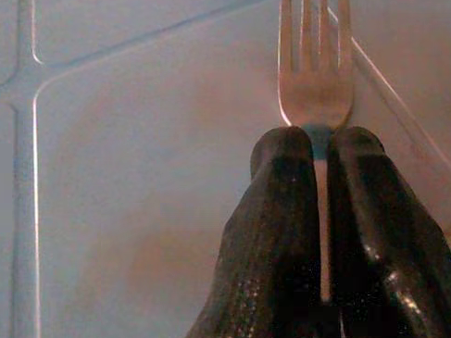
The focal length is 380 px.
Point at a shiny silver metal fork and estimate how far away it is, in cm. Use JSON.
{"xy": [317, 89], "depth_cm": 11.9}
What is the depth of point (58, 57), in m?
0.131
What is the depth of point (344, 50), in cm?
12.6
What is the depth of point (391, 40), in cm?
12.9
